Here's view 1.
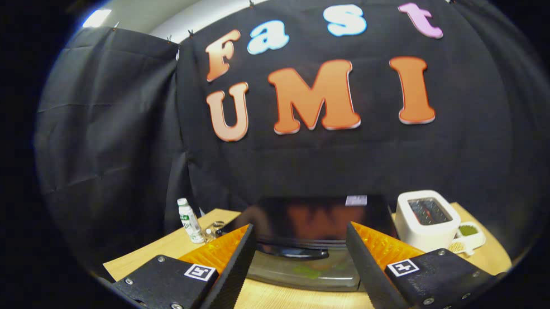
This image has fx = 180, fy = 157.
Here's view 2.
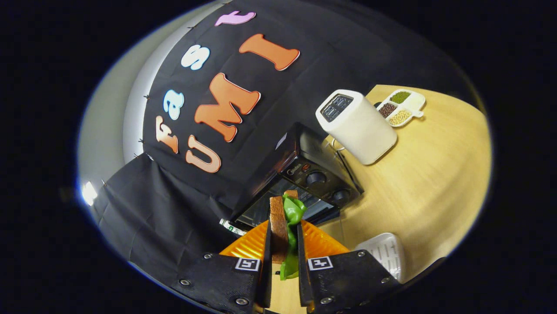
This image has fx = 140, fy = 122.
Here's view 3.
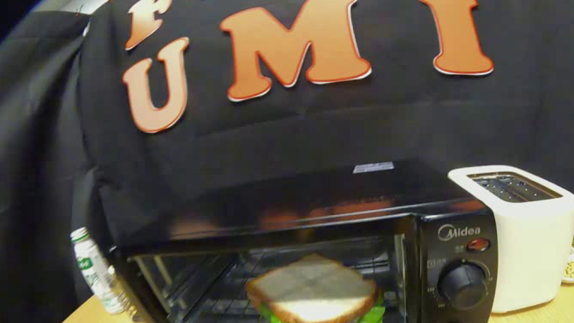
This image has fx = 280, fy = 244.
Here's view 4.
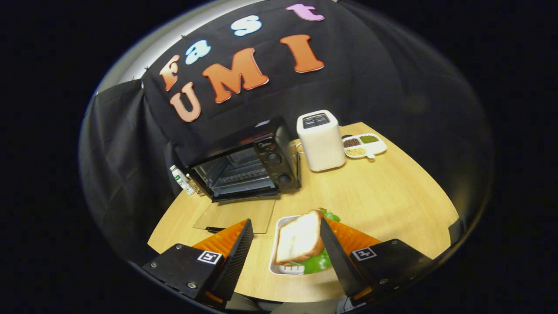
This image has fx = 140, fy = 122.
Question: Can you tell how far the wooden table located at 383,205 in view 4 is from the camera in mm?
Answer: 243 millimetres.

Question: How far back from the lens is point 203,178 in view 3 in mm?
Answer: 756 millimetres.

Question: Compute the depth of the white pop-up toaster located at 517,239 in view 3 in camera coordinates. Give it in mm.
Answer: 194 millimetres.

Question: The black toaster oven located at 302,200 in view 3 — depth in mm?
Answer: 217 millimetres.

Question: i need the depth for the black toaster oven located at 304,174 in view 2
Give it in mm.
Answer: 214 millimetres.

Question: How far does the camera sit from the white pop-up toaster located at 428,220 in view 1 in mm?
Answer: 241 millimetres.

